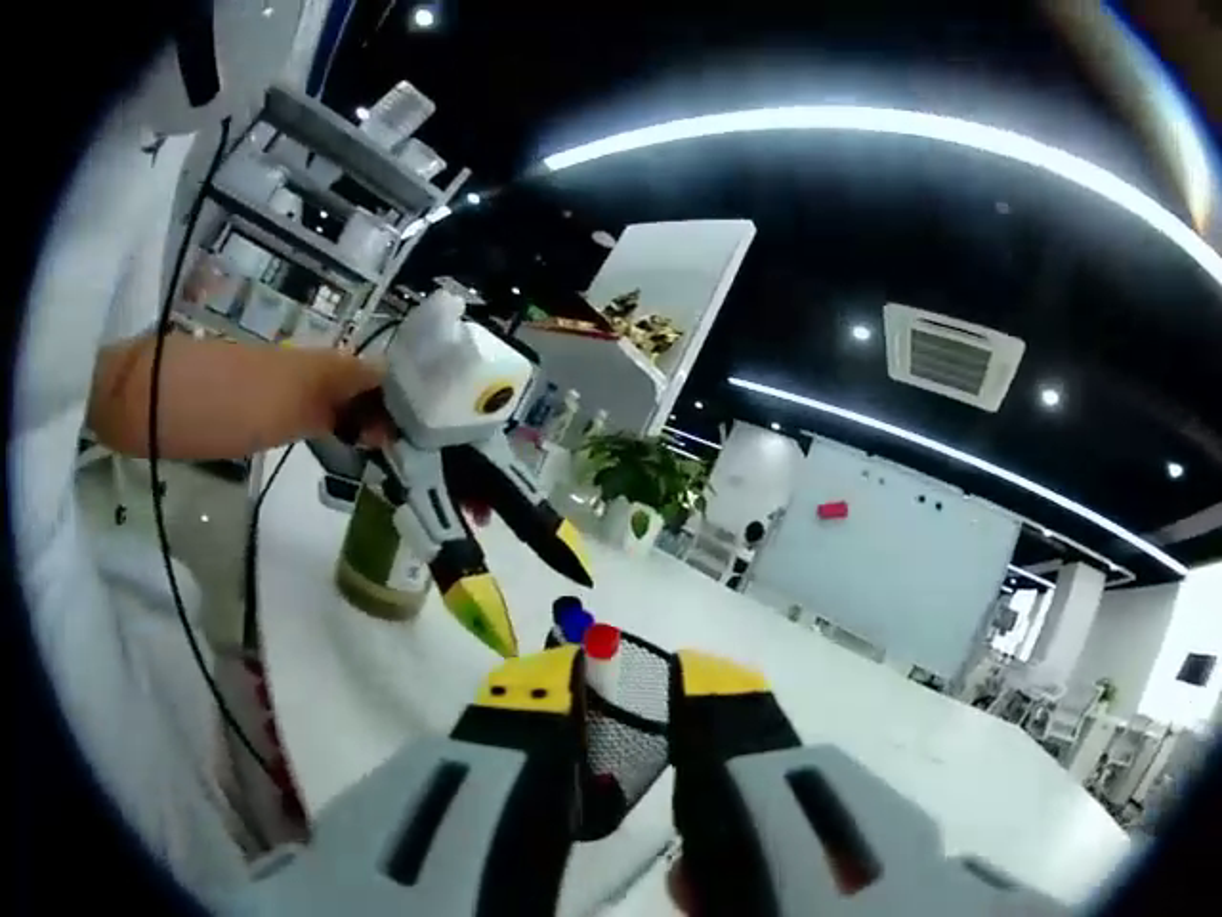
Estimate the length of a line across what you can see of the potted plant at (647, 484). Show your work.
True size ~ 28.1 cm
Endpoints: (603, 499), (704, 466)
Size in the image = sqrt((704 - 603)**2 + (499 - 466)**2) = 106 px
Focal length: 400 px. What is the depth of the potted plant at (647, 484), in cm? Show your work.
Distance = focal length * true size / size in the image = 400 * 28.1 / 106 = 106.0 cm
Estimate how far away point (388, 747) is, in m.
0.13
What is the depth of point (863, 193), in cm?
169.9
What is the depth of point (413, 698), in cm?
18.3
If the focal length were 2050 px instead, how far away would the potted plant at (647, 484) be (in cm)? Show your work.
Distance = focal length * true size / size in the image = 2050 * 28.1 / 106 = 543.4 cm
